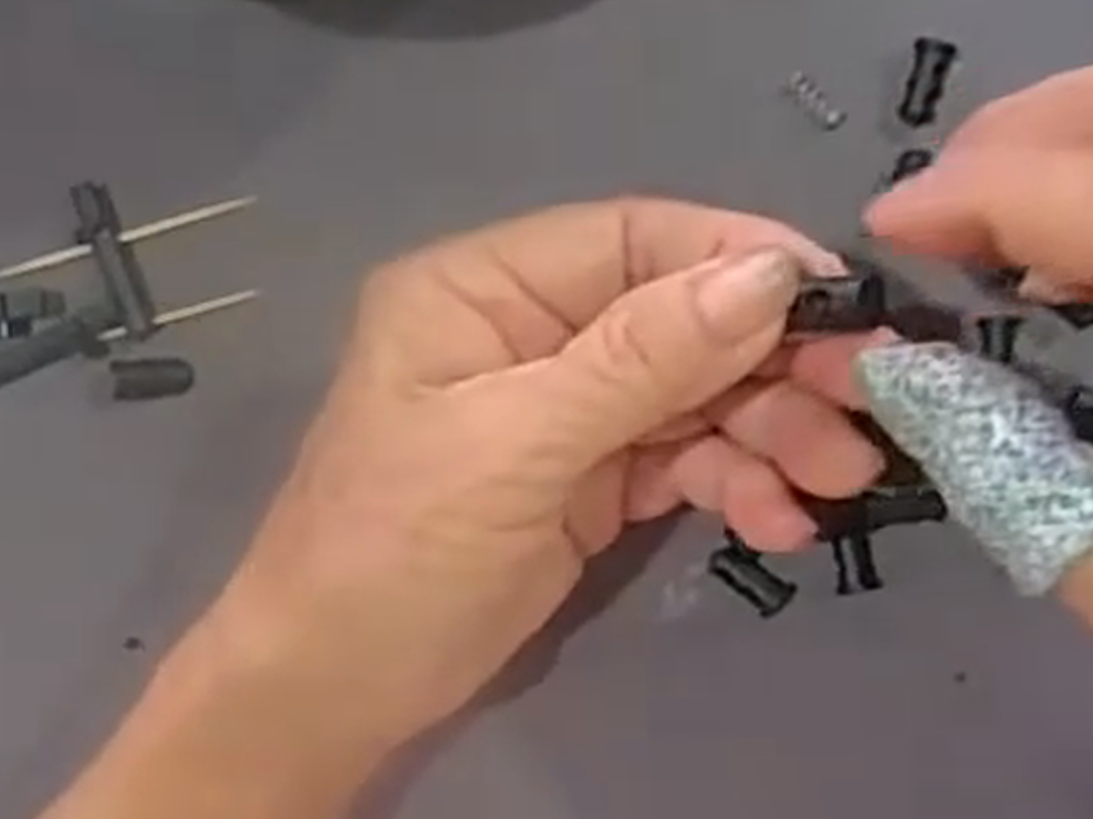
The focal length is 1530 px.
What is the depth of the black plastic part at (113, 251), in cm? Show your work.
Edges: (80, 181), (143, 339)
Actual size ≈ 3.8 cm
Apparent size = sqrt((143 - 80)^2 + (339 - 181)^2) = 170 px
Distance from the camera = focal length * actual size / apparent size = 1530 * 3.8 / 170 = 34.2 cm
